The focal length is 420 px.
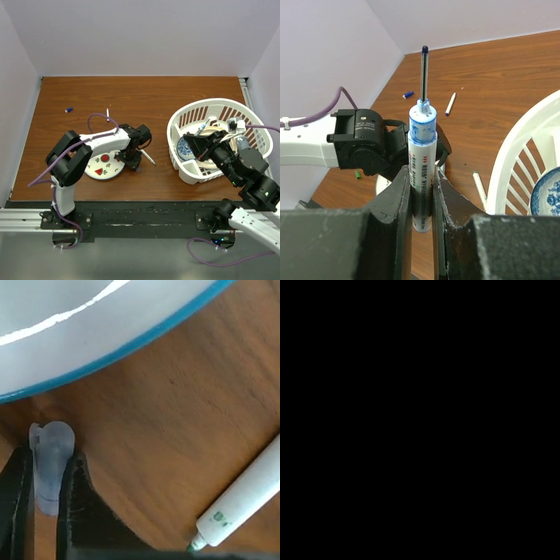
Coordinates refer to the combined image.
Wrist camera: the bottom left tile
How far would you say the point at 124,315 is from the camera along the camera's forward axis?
0.092 metres

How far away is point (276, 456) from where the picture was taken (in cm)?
15.4

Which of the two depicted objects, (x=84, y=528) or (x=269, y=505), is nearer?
(x=84, y=528)

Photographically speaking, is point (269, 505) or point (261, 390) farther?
point (269, 505)

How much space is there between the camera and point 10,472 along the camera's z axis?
0.367 ft

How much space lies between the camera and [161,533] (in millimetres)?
199

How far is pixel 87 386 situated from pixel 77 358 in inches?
1.32

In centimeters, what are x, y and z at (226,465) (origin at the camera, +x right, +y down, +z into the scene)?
(3.2, 1.7, 16.6)

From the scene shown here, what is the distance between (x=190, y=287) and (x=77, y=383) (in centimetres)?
5.3

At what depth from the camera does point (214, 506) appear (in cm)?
18.0

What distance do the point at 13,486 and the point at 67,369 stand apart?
1.30 inches

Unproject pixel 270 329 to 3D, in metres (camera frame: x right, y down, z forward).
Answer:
(0.036, -0.026, 0.121)

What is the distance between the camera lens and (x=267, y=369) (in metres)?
0.132

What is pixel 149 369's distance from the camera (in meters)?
0.126

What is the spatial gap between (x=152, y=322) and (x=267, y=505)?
0.414 ft

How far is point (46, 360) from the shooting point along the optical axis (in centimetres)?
9.6

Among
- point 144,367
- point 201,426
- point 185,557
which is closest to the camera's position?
point 185,557

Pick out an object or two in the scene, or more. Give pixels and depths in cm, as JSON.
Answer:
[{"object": "pale purple pen cap", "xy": [51, 451], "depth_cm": 13.2}]
